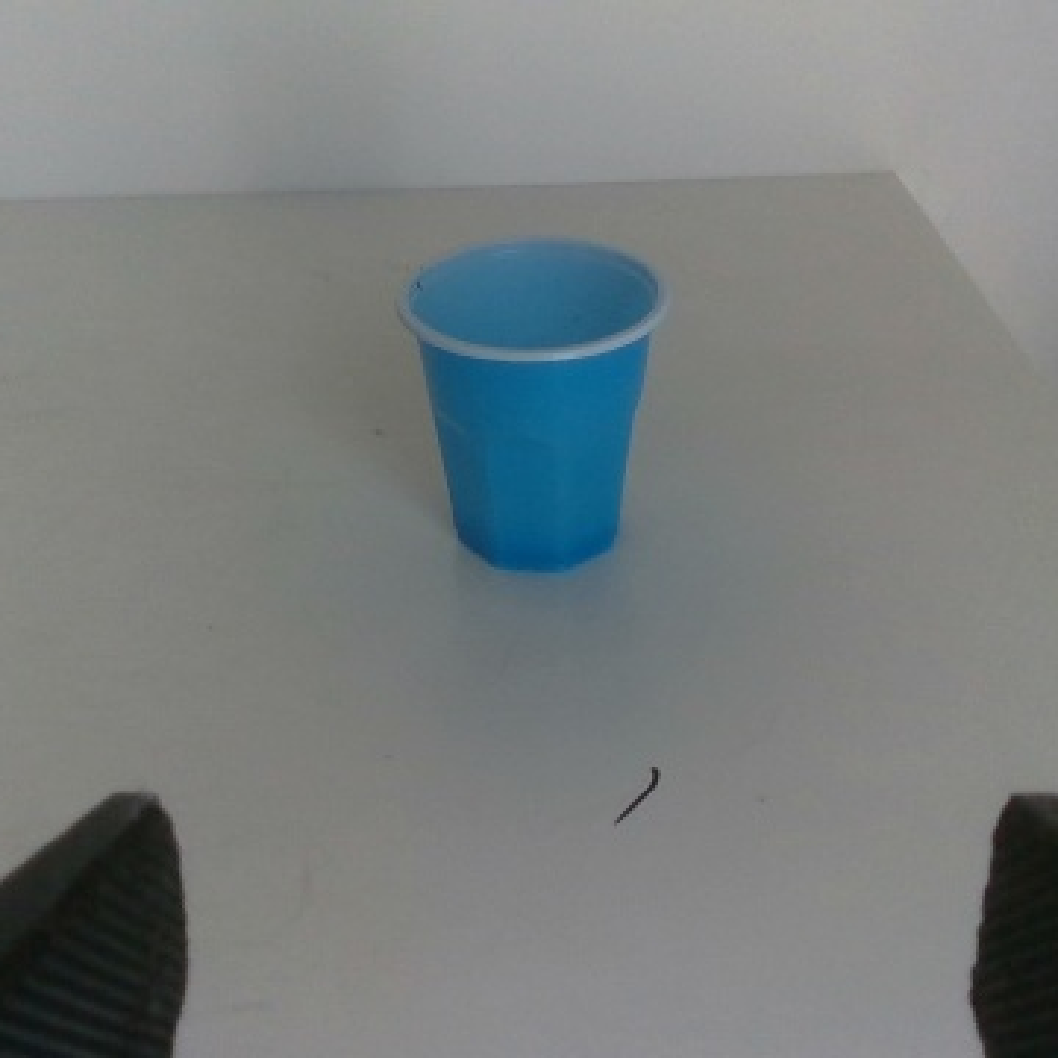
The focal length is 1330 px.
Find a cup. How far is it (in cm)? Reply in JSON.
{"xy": [533, 412], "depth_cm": 33.9}
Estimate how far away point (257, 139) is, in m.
0.608
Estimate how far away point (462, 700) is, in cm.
33.7
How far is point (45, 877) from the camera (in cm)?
9.6
